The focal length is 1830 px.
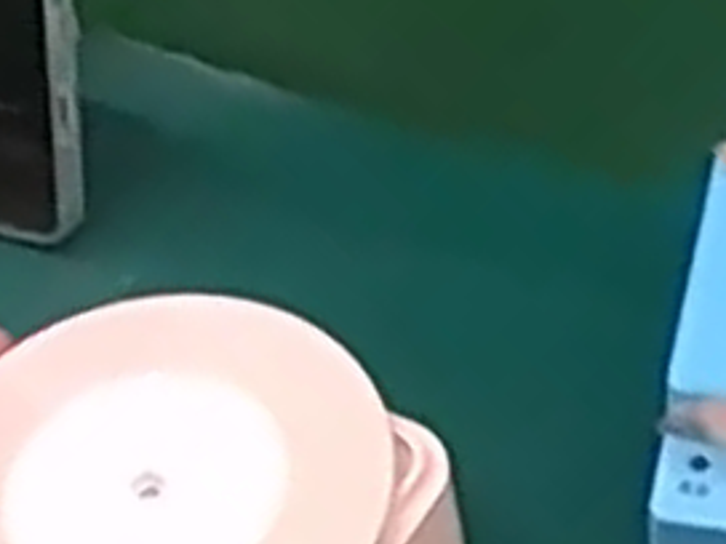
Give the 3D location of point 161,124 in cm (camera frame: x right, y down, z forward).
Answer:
(-5.7, -4.2, 53.0)

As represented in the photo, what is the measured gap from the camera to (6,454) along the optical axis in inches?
15.54

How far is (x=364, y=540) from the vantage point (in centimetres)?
36.7

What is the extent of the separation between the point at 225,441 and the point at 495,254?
168 millimetres

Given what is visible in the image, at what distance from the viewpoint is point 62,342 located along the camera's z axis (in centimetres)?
41.4

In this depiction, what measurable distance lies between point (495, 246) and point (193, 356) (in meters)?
0.15

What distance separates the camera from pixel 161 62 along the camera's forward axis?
52.7cm

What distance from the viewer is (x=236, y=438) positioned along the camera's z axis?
390 millimetres

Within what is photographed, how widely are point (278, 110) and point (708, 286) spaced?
0.17 metres

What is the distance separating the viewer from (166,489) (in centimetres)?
38.4

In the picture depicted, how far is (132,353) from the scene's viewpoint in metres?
0.41

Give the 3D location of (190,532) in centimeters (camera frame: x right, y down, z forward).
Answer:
(-3.5, 5.3, 37.6)

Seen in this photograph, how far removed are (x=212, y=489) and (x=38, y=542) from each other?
0.120 feet

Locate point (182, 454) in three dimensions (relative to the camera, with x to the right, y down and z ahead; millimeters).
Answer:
(-38, 39, 390)

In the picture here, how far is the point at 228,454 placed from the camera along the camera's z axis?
38.8 cm

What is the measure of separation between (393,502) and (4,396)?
3.63 inches

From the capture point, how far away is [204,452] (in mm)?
389
